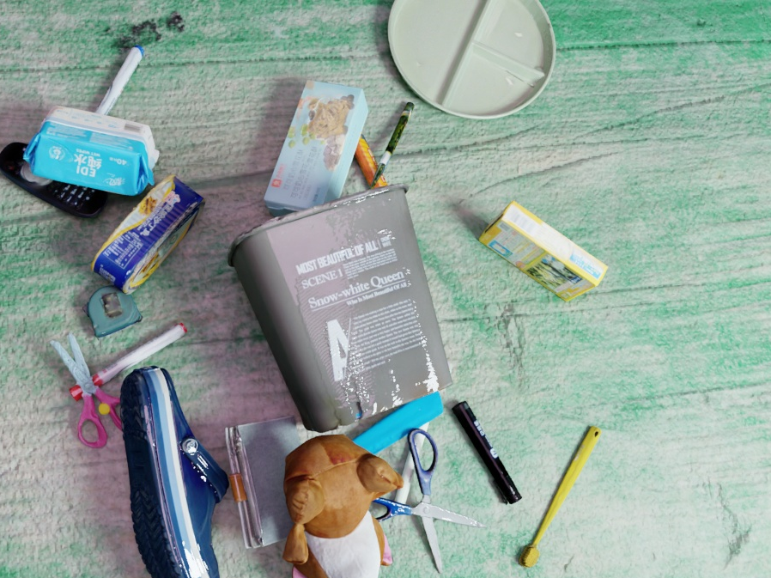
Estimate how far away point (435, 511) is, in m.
0.89
